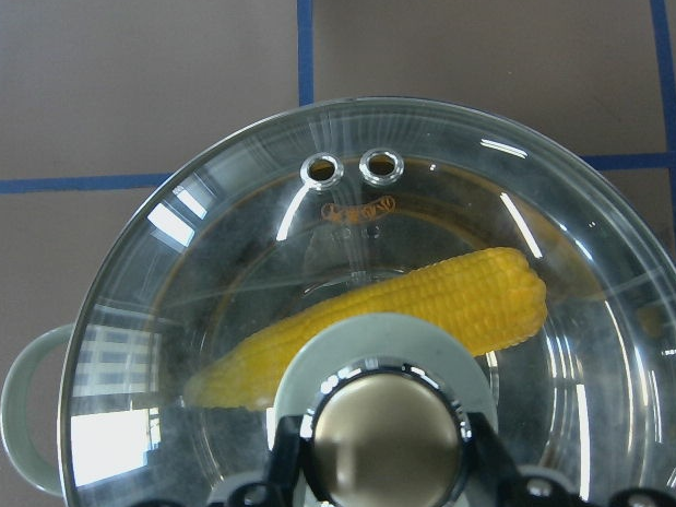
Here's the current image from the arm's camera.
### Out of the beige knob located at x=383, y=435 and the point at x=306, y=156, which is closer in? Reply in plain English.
Measured from the camera, the closer of the beige knob located at x=383, y=435 and the point at x=306, y=156 is the beige knob located at x=383, y=435.

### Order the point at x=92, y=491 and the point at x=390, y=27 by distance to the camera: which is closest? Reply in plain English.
In the comparison between the point at x=92, y=491 and the point at x=390, y=27, the closer to the camera is the point at x=92, y=491.

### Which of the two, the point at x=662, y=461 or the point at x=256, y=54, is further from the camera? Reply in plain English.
Given the point at x=662, y=461 and the point at x=256, y=54, the farther one from the lens is the point at x=256, y=54.

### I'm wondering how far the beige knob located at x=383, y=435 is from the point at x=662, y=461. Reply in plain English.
The estimated distance from the beige knob located at x=383, y=435 to the point at x=662, y=461 is 5.0 inches.

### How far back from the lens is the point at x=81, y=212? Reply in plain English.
Relative to the camera, the point at x=81, y=212 sits at a depth of 13.6 inches.

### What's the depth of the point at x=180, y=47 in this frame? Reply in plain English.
In camera coordinates, the point at x=180, y=47 has a depth of 13.9 inches.

